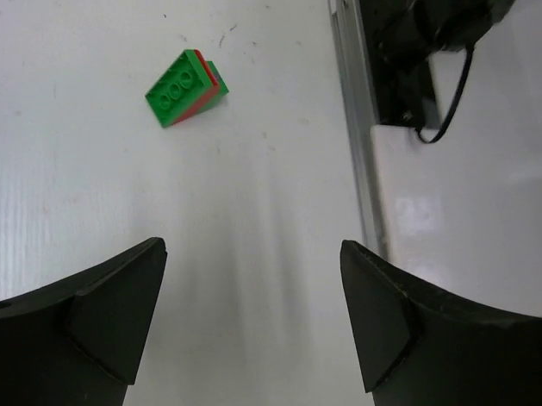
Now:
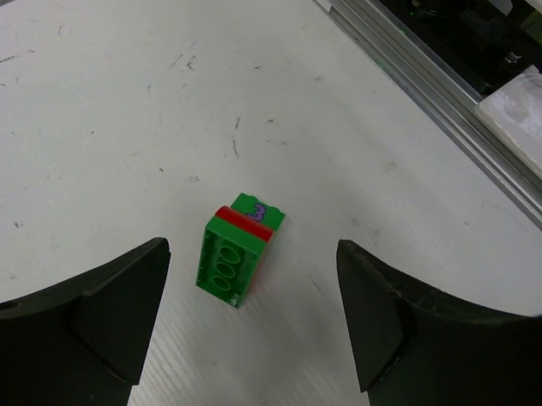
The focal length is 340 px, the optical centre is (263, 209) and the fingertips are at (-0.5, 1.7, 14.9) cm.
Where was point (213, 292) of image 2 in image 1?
[153, 107]
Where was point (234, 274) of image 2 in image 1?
[179, 97]
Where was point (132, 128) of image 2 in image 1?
out of view
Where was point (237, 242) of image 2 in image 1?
[198, 73]
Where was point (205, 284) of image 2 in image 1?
[152, 97]
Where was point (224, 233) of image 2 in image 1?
[193, 63]
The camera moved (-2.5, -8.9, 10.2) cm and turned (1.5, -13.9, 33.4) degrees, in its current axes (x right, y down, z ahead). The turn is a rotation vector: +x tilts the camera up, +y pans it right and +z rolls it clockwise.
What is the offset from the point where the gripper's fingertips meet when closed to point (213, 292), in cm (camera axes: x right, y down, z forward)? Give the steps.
In image 1: (153, 107)
Lens distortion: small
Without the rotation = (153, 107) rotated by (-1.5, 13.9, -33.4) degrees = (203, 172)
Parallax in y = 172 - 292 = -120 px
Pixels from centre = 172 - 209 = -37 px
Depth = (focal length * move down - pixels from centre * move ahead) / parallax = (340 * (-8.9) - (-37) * 10.2) / (-120) = (-3026 - (-377.4)) / (-120) = -2648.6 / (-120) = 22.1 cm
Right of the camera = (x - centre x) * depth / focal length = (213 - 263) * 22.1 / 340 = -3.2 cm
Down from the camera = (y - centre y) * depth / focal length = (292 - 209) * 22.1 / 340 = 5.4 cm
Offset = (right, down, depth) - fingertips = (-3.2, 5.4, 22.1) - (-0.5, 1.7, 14.9) = (-2.7, 3.7, 7.2) cm
Between the fingers? no
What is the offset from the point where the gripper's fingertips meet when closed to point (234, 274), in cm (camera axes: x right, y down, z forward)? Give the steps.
In image 1: (179, 97)
Lens distortion: small
Without the rotation = (179, 97) rotated by (-1.5, 13.9, -33.4) degrees = (217, 150)
Parallax in y = 150 - 274 = -124 px
Pixels from centre = 150 - 209 = -59 px
Depth = (focal length * move down - pixels from centre * move ahead) / parallax = (340 * (-8.9) - (-59) * 10.2) / (-124) = (-3026 - (-601.8)) / (-124) = -2424.2 / (-124) = 19.5 cm
Right of the camera = (x - centre x) * depth / focal length = (234 - 263) * 19.5 / 340 = -1.7 cm
Down from the camera = (y - centre y) * depth / focal length = (274 - 209) * 19.5 / 340 = 3.7 cm
Offset = (right, down, depth) - fingertips = (-1.7, 3.7, 19.5) - (-0.5, 1.7, 14.9) = (-1.2, 2.0, 4.6) cm
Between the fingers? no
